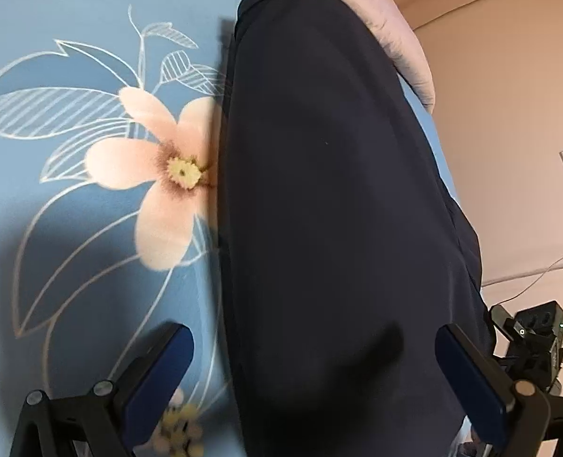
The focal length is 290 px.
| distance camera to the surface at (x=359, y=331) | 10.9 centimetres |
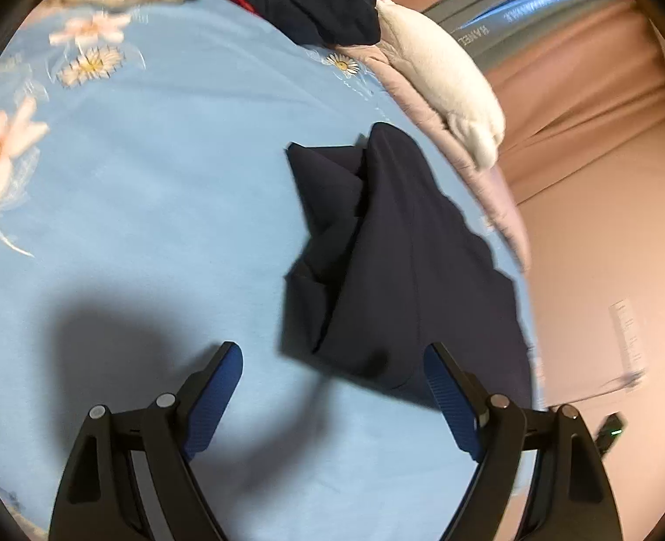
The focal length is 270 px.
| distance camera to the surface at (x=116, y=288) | 10.5 centimetres |
